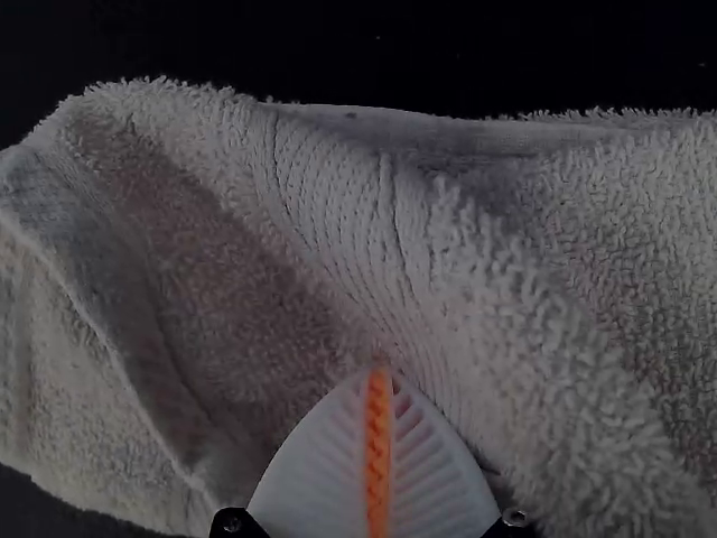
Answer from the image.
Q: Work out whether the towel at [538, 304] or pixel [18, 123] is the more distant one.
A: pixel [18, 123]
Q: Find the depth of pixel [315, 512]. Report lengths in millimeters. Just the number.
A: 94
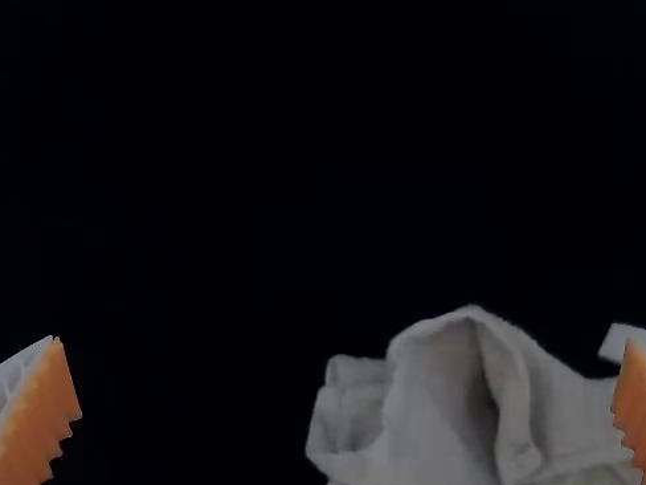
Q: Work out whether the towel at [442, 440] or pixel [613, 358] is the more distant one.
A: pixel [613, 358]
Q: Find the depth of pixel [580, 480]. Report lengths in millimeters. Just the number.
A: 357
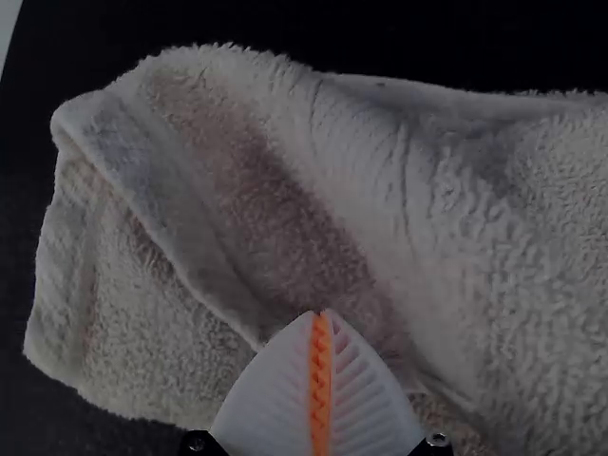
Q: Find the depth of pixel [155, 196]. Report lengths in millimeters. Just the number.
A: 127
